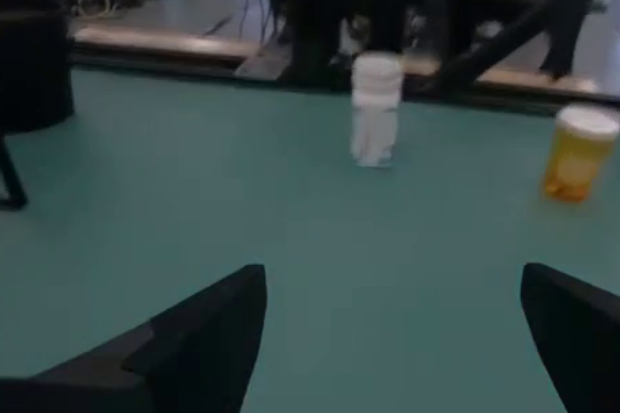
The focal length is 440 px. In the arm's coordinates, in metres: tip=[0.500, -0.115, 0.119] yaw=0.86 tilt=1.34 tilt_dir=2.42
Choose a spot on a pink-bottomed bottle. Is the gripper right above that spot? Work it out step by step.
Pink-bottomed bottle: at (374, 108)
Where the gripper would land: below the image
Error right in the image: about 0.006 m
Error up in the image: about 0.247 m
Image right, in the arm's axes = (cos(yaw), sin(yaw)) = (cos(0.86), sin(0.86)) = (0.652, 0.758)
Image up, in the arm's axes = (-sin(yaw), cos(yaw)) = (-0.758, 0.652)
Move = error right * image right + error up * image up = 0.006 * (0.652, 0.758) + 0.247 * (-0.758, 0.652) = (-0.183, 0.166) m
Target = tip + move = (0.500, -0.115) + (-0.183, 0.166) = (0.317, 0.051) m
Distance to move = sqrt((-0.183)^2 + 0.166^2) = 0.247 m
Lined up (within 0.02 m)? 0.247 >= 0.02, so no
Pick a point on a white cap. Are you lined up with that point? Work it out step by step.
White cap: at (592, 120)
Where the gripper would land: below the image
Error right in the image: about 0.168 m
Error up in the image: about 0.229 m
Image right, in the arm's axes = (cos(yaw), sin(yaw)) = (cos(0.86), sin(0.86)) = (0.652, 0.758)
Image up, in the arm's axes = (-sin(yaw), cos(yaw)) = (-0.758, 0.652)
Move = error right * image right + error up * image up = 0.168 * (0.652, 0.758) + 0.229 * (-0.758, 0.652) = (-0.064, 0.277) m
Target = tip + move = (0.500, -0.115) + (-0.064, 0.277) = (0.436, 0.162) m
Distance to move = sqrt((-0.064)^2 + 0.277^2) = 0.284 m
Lined up (within 0.02 m)? 0.284 >= 0.02, so no
